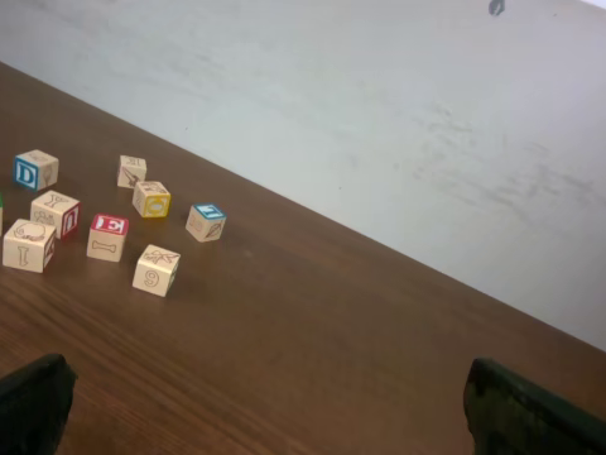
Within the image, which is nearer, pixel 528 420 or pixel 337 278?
pixel 528 420

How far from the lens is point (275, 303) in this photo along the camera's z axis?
41.0cm

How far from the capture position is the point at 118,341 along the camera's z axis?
0.29 metres

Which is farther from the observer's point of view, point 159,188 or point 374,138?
point 374,138

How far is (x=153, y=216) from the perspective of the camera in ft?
1.49

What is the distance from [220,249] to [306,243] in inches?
5.20

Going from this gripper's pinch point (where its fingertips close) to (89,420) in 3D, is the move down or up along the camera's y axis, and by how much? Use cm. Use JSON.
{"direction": "down", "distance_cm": 8.3}

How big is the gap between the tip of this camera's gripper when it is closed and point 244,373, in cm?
24.0

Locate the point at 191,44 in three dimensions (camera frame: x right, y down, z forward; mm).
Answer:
(-168, -274, 600)

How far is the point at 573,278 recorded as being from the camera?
23.21 inches

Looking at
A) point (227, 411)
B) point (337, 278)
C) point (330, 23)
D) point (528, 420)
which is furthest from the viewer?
point (330, 23)

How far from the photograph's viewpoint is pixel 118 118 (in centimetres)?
67.0

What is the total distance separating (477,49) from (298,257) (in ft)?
1.10

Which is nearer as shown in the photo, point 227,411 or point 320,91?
point 227,411

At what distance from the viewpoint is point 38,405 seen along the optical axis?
0.08 m

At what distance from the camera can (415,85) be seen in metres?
0.55

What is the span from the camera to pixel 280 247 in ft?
1.67

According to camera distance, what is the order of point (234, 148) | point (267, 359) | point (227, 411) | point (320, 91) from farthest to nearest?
point (234, 148) > point (320, 91) > point (267, 359) > point (227, 411)

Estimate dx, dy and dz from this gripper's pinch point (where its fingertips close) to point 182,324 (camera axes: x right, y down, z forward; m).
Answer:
(-0.093, 0.046, 0.242)

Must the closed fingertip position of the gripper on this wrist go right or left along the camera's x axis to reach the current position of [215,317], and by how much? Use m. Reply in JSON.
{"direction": "left", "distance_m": 0.069}

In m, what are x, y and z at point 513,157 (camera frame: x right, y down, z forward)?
(0.269, -0.090, 0.551)

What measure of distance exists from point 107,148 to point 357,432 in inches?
19.11

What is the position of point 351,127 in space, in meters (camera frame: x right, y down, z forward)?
(0.068, -0.142, 0.588)

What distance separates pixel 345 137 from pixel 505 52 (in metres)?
0.22

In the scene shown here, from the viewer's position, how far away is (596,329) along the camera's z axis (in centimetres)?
60.7

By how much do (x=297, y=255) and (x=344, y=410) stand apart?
21.3 centimetres

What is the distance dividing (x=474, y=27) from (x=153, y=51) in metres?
0.45
